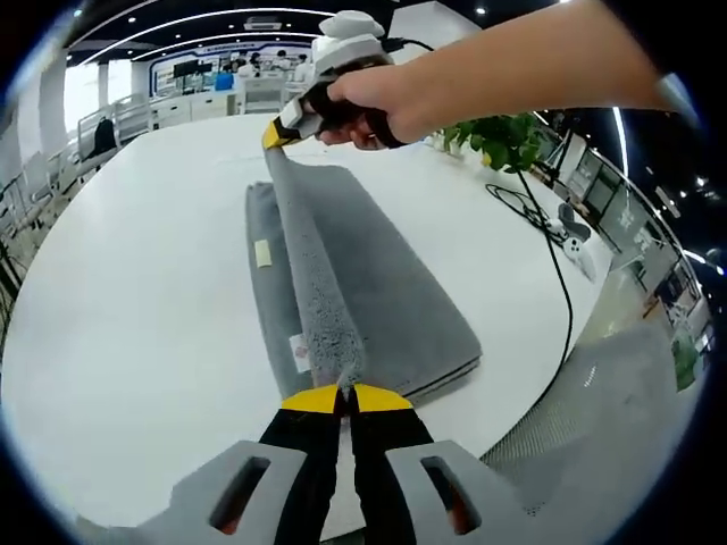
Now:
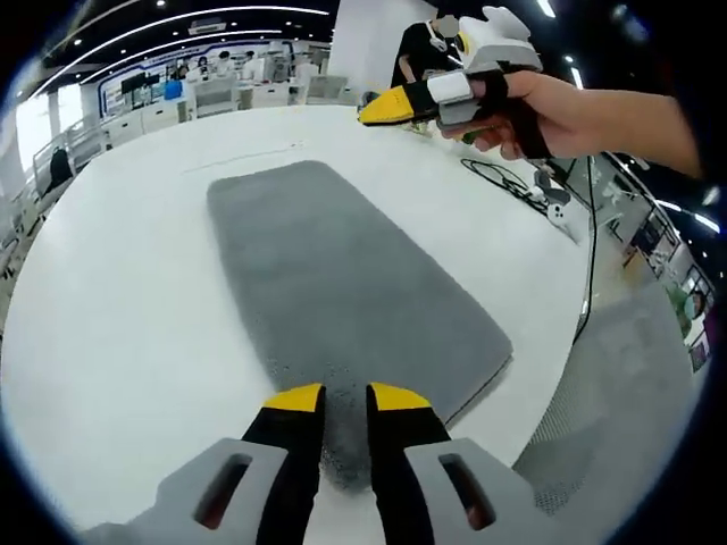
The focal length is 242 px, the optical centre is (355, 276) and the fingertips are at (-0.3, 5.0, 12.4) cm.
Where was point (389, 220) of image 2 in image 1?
[394, 227]
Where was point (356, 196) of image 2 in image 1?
[368, 202]
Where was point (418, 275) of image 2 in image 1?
[407, 276]
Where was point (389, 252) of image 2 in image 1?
[385, 253]
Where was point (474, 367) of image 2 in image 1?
[437, 358]
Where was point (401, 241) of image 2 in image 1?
[400, 247]
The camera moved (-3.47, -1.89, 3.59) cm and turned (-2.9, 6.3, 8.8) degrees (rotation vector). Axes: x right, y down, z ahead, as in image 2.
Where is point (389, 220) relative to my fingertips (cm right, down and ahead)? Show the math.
Same point in image 1: (394, 227)
Lens distortion: small
Corrected for the turn = (394, 227) rotated by (2.9, -6.3, -8.8) degrees = (359, 211)
Disparity in x = 359 - 389 = -30 px
Pixels from centre = 359 - 355 = 4 px
Depth = (focal length * move right - pixels from centre * move ahead) / disparity = (242 * (-3.47) - 4 * 3.59) / (-30) = (-839.74 - 14.36) / (-30) = -854.1 / (-30) = 28.5 cm
Right of the camera = (x - centre x) * depth / focal length = (389 - 355) * 28.5 / 242 = 4.0 cm
Down from the camera = (y - centre y) * depth / focal length = (220 - 276) * 28.5 / 242 = -6.6 cm
Offset = (right, down, depth) - fingertips = (4.0, -6.6, 28.5) - (-0.3, 5.0, 12.4) = (4.3, -11.6, 16.1) cm
Between the fingers? no
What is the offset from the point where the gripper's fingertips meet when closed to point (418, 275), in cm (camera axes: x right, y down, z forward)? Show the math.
Same point in image 1: (407, 276)
Lens distortion: small
Corrected for the turn = (407, 276) rotated by (2.9, -6.3, -8.8) degrees = (378, 258)
Disparity in x = 378 - 418 = -40 px
Pixels from centre = 378 - 355 = 23 px
Depth = (focal length * move right - pixels from centre * move ahead) / disparity = (242 * (-3.47) - 23 * 3.59) / (-40) = (-839.74 - 82.57) / (-40) = -922.31 / (-40) = 23.1 cm
Right of the camera ~ 6.2 cm
Down from the camera ~ -0.1 cm
Offset = (right, down, depth) - fingertips = (6.2, -0.1, 23.1) - (-0.3, 5.0, 12.4) = (6.5, -5.1, 10.7) cm
Between the fingers? no
